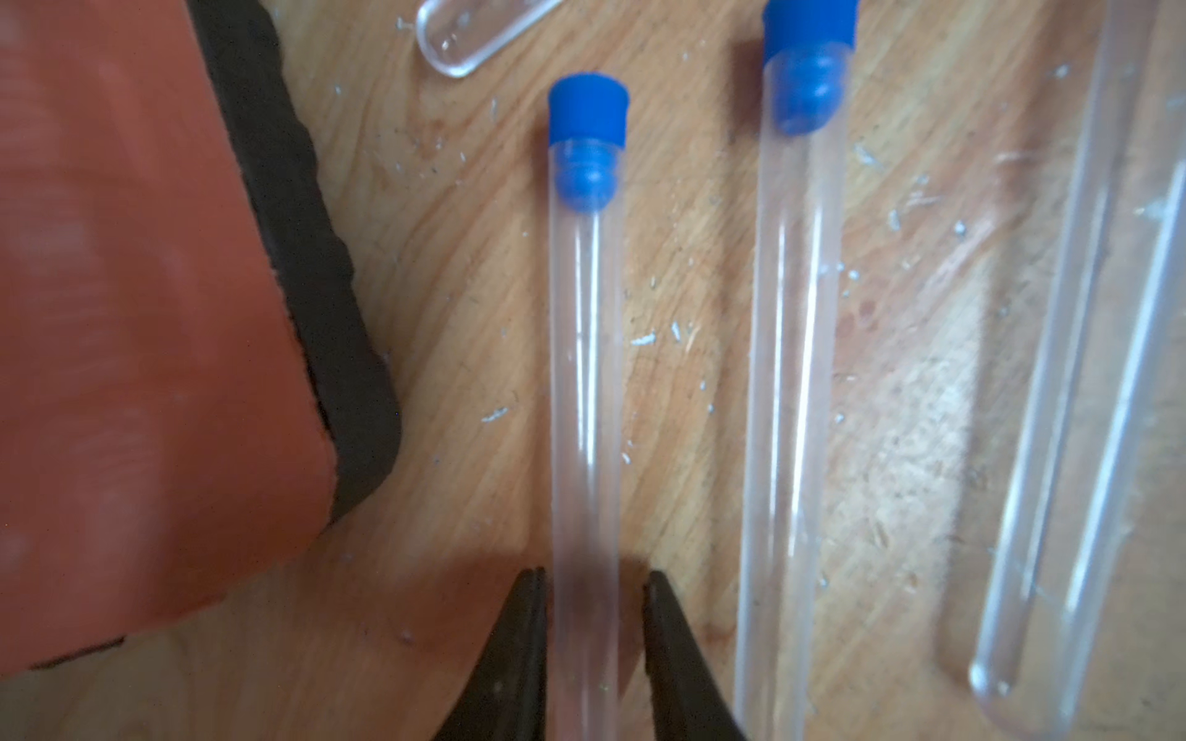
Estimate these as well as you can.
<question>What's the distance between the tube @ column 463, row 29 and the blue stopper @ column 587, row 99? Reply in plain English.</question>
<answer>Approximately 4.2 cm.</answer>
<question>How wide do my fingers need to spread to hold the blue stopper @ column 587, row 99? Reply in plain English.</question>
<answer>My estimate is 1.5 cm.</answer>
